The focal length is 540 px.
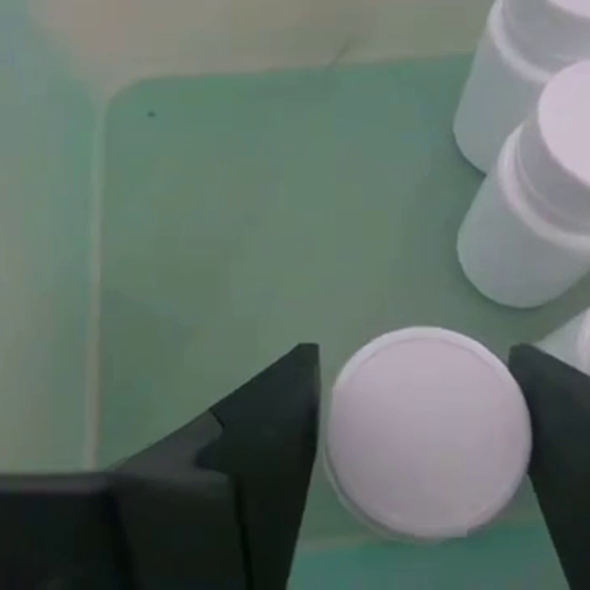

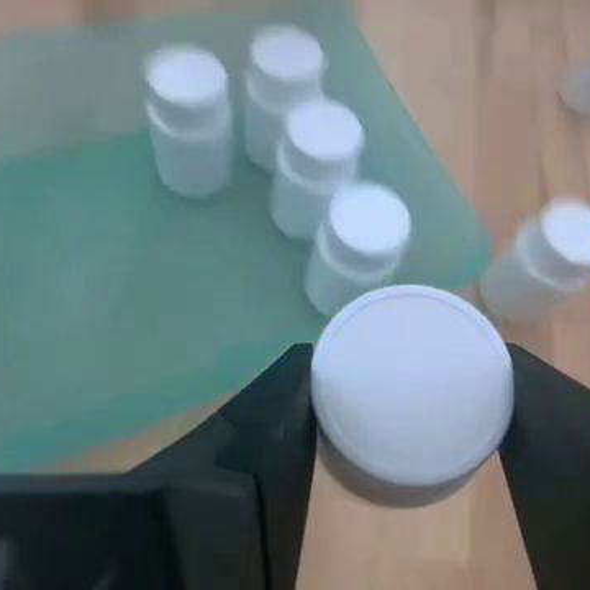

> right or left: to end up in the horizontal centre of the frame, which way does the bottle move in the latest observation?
Left
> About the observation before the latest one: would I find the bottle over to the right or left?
Right
